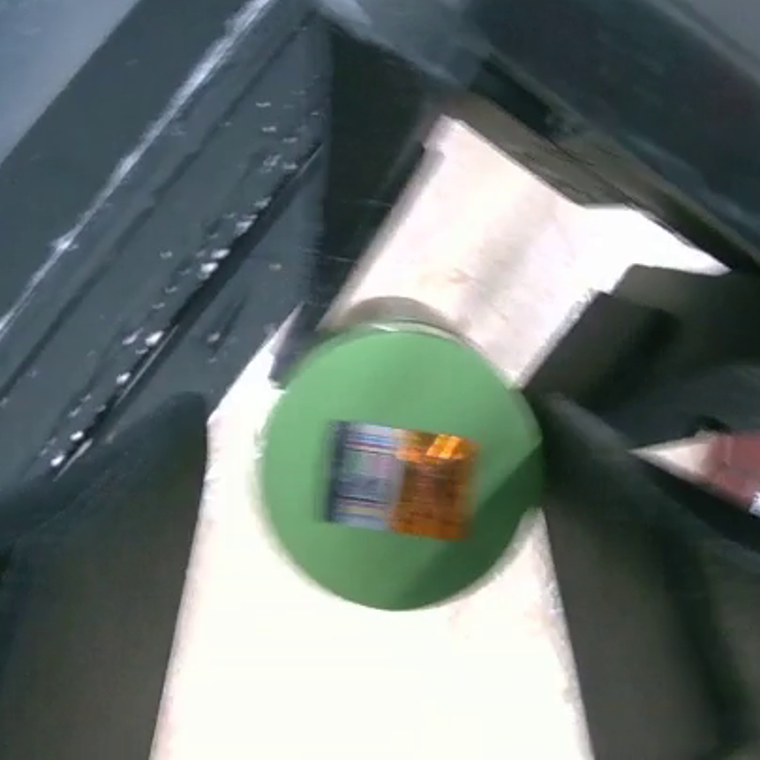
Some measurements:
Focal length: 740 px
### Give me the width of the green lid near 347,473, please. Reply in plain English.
My estimate is 47 millimeters.

